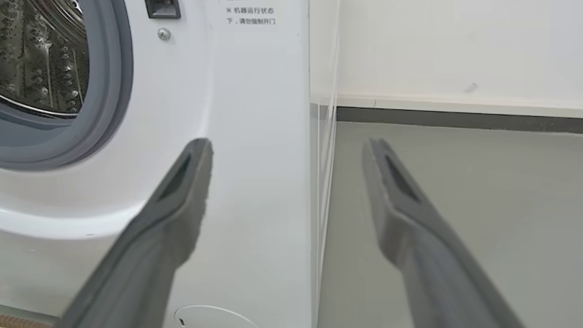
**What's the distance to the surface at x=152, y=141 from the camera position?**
Approximately 330 millimetres.

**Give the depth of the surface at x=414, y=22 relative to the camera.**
Approximately 796 millimetres.

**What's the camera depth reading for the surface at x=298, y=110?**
Approximately 261 millimetres.

